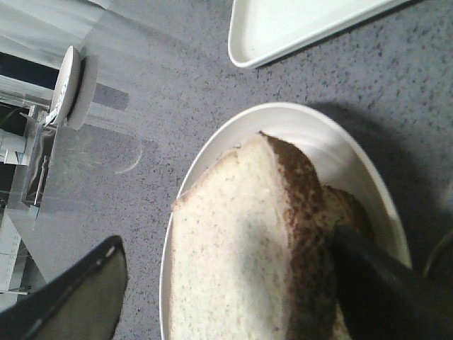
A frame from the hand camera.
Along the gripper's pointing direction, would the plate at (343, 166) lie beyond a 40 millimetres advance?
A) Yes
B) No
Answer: A)
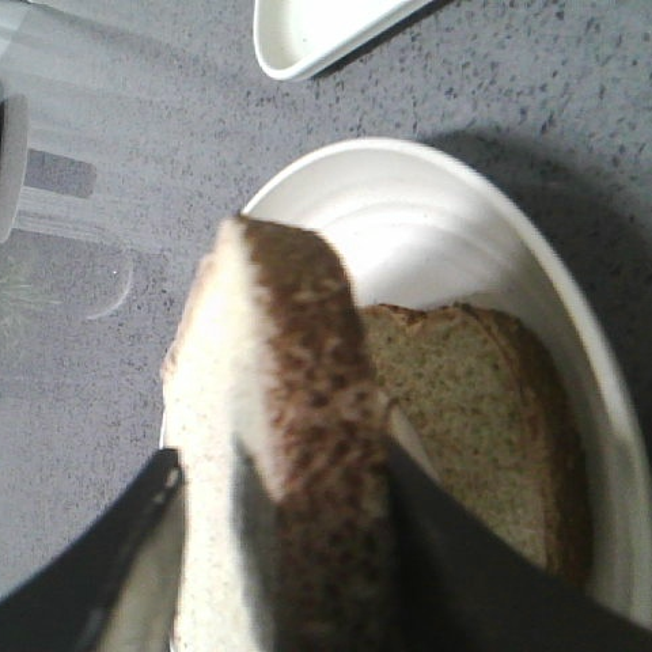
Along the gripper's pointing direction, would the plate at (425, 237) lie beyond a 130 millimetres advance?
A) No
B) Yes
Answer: A)
